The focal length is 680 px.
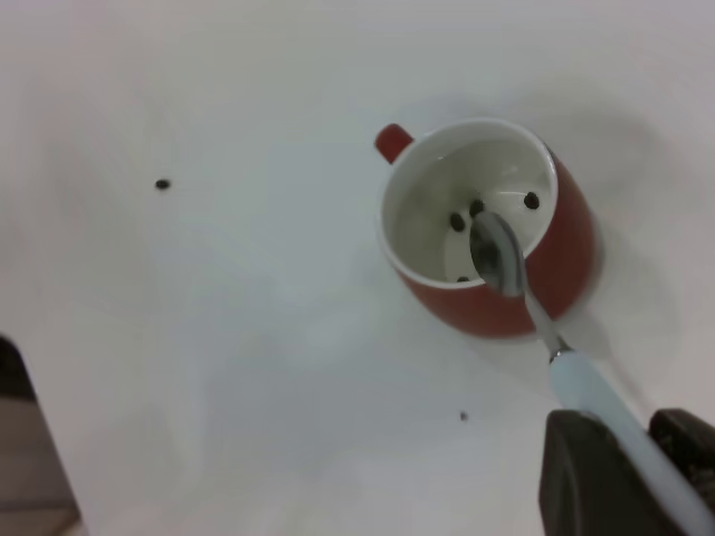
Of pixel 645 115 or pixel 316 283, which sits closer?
pixel 645 115

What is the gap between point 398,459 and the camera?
362mm

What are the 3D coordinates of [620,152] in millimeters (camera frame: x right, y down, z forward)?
(137, -63, 350)

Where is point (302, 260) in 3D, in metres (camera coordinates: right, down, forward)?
(-0.031, -0.009, 0.419)

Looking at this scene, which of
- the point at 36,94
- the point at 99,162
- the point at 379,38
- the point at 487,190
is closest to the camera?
the point at 487,190

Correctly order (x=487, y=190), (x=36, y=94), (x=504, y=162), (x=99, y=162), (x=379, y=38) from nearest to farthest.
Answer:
1. (x=504, y=162)
2. (x=487, y=190)
3. (x=379, y=38)
4. (x=99, y=162)
5. (x=36, y=94)

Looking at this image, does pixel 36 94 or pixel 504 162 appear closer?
pixel 504 162

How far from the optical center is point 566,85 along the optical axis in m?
0.372

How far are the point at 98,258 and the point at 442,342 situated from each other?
27.0 cm

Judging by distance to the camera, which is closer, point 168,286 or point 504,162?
point 504,162

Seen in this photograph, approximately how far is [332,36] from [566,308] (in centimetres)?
24.2

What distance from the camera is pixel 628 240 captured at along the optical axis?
1.111 ft

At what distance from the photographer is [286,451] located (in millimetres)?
392

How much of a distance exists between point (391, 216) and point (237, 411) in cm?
17.7

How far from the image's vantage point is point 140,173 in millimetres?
499

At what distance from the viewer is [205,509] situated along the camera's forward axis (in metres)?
0.406

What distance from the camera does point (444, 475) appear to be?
350mm

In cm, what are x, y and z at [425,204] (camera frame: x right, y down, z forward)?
(3.5, -3.3, 32.4)

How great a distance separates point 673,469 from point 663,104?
0.279 metres

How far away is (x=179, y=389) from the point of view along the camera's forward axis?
0.435 m

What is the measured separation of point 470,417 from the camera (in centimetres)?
35.1

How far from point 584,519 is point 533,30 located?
352 mm
